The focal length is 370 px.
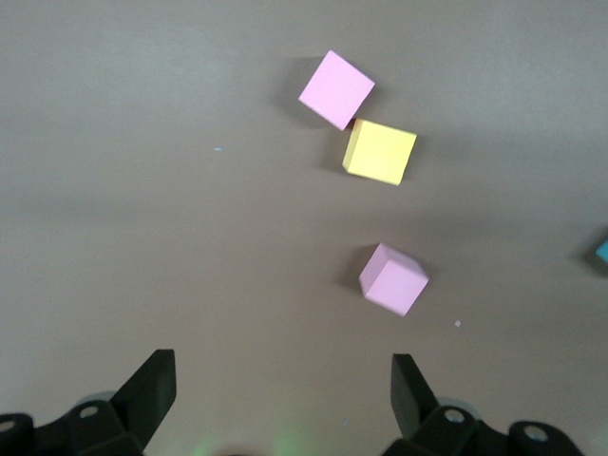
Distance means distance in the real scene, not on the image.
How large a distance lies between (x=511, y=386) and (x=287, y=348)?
1.250 feet

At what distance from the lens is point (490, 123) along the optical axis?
47.0cm

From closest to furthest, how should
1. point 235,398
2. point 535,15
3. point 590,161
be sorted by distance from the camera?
point 535,15
point 590,161
point 235,398

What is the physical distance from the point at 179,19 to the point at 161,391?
0.44 m

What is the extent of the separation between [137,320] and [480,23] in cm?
61.7

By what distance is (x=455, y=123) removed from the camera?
47.0 cm

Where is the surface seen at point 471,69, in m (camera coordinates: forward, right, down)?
(0.449, 0.202, -0.199)

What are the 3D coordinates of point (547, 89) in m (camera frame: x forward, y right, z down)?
(0.457, 0.302, -0.178)

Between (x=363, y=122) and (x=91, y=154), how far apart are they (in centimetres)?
35.2

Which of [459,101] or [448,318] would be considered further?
[448,318]

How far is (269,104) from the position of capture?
461 millimetres

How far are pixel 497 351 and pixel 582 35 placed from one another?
451mm

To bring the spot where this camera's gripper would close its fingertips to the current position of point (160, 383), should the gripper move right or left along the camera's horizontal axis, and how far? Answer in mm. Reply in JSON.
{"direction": "left", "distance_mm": 44}

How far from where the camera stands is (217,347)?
578 mm

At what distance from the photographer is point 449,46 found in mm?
440

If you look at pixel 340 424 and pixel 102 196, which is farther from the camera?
pixel 340 424

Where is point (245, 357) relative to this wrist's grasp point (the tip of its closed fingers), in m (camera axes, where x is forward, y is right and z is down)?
(0.421, -0.088, 0.138)

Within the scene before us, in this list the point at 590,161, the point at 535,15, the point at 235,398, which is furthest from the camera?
the point at 235,398

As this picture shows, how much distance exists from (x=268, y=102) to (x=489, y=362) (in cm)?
52.6

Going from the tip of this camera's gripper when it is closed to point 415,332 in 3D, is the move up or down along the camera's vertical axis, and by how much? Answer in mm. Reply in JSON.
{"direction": "down", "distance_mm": 95}

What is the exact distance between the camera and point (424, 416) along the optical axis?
0.374ft

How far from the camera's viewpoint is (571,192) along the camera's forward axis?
50.1 centimetres

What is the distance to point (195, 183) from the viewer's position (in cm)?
49.3

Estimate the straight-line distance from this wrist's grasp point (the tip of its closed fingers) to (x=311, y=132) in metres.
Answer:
0.36

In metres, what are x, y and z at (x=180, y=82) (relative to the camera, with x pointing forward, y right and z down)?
(0.451, -0.155, -0.185)

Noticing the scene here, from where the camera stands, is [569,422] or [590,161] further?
[569,422]

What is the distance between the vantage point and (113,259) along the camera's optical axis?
528mm
